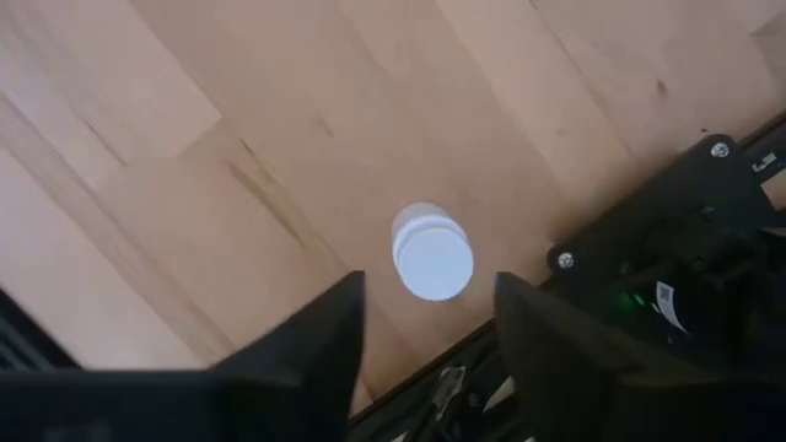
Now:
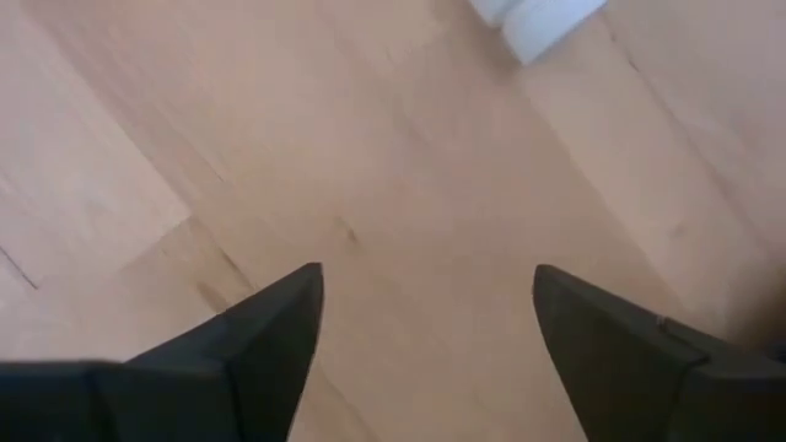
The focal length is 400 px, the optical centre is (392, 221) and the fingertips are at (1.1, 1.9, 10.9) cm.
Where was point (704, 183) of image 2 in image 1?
[582, 95]
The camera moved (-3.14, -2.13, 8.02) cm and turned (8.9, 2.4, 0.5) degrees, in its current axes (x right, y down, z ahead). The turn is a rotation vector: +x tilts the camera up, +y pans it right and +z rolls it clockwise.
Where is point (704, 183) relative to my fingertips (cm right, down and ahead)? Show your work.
Same point in image 1: (582, 95)
Lens distortion: small
With the camera's turn undone = (582, 95) rotated by (-8.9, -2.4, -0.5) degrees = (555, 161)
Disparity in x = 555 - 704 = -149 px
Pixels from centre = 555 - 392 = 163 px
Depth = (focal length * move right - pixels from centre * move ahead) / disparity = (400 * (-3.14) - 163 * 8.02) / (-149) = (-1256 - 1307.26) / (-149) = -2563.26 / (-149) = 17.2 cm
Right of the camera ≈ 13.6 cm
Down from the camera ≈ -1.6 cm
Offset = (right, down, depth) - fingertips = (13.6, -1.6, 17.2) - (1.1, 1.9, 10.9) = (12.5, -3.5, 6.3) cm
Would the fingertips close on that exact spot? no
